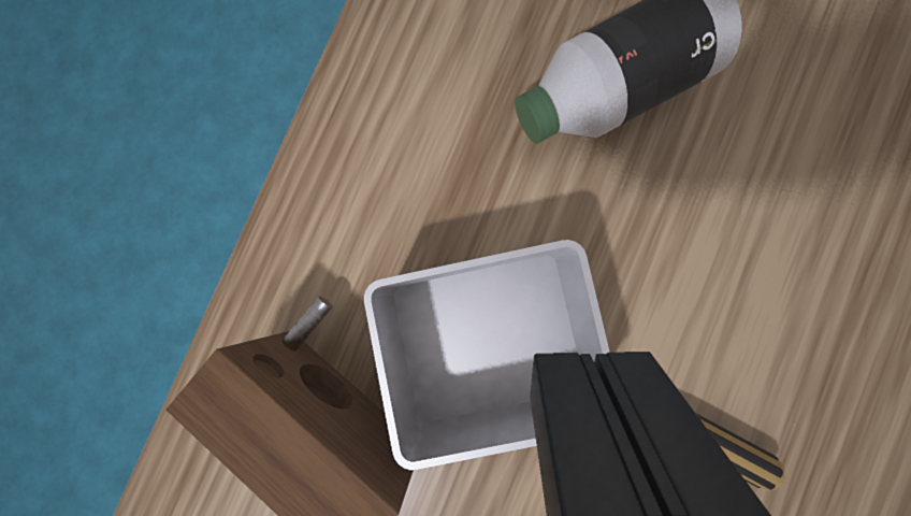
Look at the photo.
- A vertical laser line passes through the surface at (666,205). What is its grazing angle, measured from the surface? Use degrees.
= 90
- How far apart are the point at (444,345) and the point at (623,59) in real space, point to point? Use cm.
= 19
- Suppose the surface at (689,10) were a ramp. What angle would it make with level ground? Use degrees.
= 4
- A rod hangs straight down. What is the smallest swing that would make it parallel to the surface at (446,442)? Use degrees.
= 0
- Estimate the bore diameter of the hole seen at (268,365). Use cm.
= 2
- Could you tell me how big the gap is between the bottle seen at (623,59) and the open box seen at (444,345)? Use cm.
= 6
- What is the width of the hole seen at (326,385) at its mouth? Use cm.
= 4
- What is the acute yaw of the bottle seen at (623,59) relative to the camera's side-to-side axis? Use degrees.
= 28
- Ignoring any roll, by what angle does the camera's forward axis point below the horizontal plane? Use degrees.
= 85
